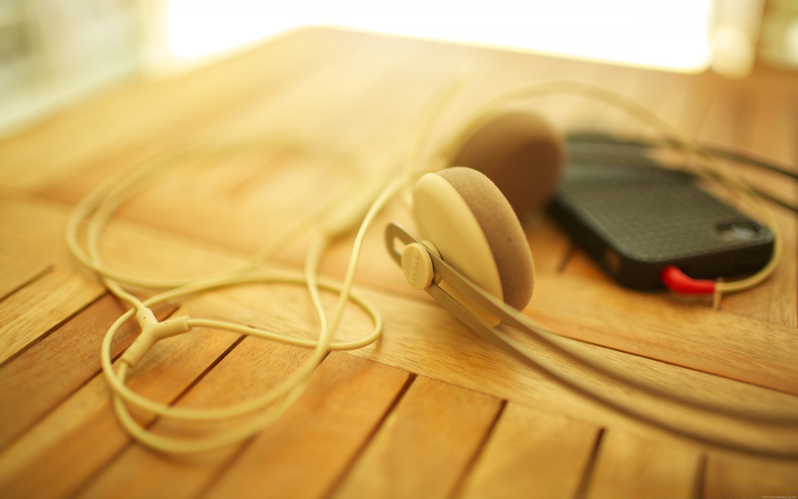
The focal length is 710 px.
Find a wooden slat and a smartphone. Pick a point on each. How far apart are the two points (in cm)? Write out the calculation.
Wooden slat: pixel (530, 456), depth ≈ 22.3 cm
Smartphone: pixel (651, 219), depth ≈ 31.0 cm
Difference in the image plane ≈ 10.4 cm
Depth difference = 31.0 - 22.3 = 8.7 cm
Straight-line distance = √(difference in the image plane² + depth difference²) = √(10.4² + 8.7²) = 13.6 cm
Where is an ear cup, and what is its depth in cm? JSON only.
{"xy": [498, 232], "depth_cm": 24.0}
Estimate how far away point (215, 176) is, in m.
0.388
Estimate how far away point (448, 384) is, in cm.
24.7
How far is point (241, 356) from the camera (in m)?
0.257
